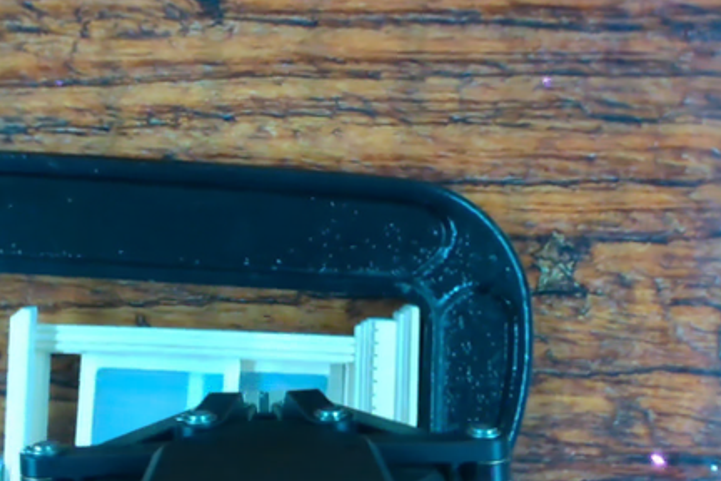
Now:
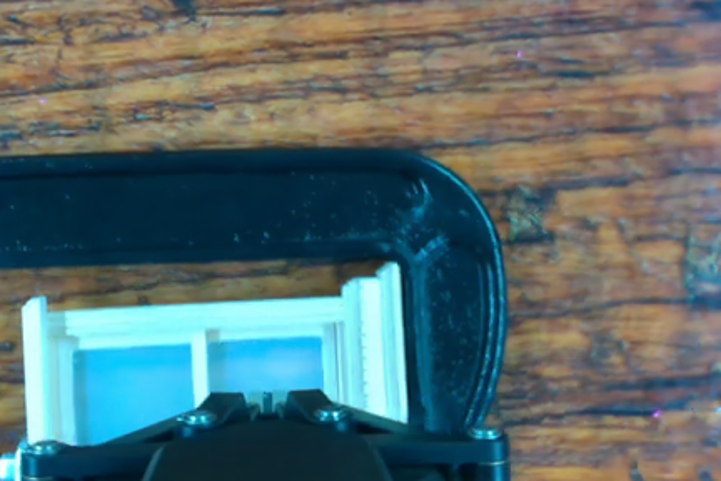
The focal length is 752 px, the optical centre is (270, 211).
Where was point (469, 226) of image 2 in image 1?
[498, 272]
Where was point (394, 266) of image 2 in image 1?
[414, 309]
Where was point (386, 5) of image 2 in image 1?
[426, 27]
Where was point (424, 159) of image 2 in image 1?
[454, 195]
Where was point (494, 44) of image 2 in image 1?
[538, 78]
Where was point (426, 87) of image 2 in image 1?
[461, 118]
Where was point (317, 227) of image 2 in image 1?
[334, 258]
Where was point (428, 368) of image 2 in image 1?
[439, 420]
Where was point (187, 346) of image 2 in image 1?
[185, 374]
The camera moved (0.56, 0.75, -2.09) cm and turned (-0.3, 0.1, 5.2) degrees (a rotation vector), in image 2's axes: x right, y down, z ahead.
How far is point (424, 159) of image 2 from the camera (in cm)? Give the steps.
In image 1: (454, 195)
Lens distortion: small
Corrected for the turn = (454, 195) rotated by (0.3, -0.1, -5.2) degrees = (450, 175)
Disparity in x = 450 − 424 = 26 px
Pixels from centre = 450 − 270 = 180 px
Depth = (focal length × move right − pixels from centre × move ahead) / disparity = (752 × 0.56 − 180 × (-2.09)) / 26 = (421.12 − (-376.2)) / 26 = 797.32 / 26 = 30.7 cm
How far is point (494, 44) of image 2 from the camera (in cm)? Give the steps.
In image 1: (538, 78)
Lens distortion: small
Corrected for the turn = (538, 78) rotated by (0.3, -0.1, -5.2) degrees = (523, 50)
Disparity in x = 523 − 494 = 29 px
Pixels from centre = 523 − 270 = 253 px
Depth = (focal length × move right − pixels from centre × move ahead) / disparity = (752 × 0.56 − 253 × (-2.09)) / 29 = (421.12 − (-528.77)) / 29 = 949.89 / 29 = 32.8 cm
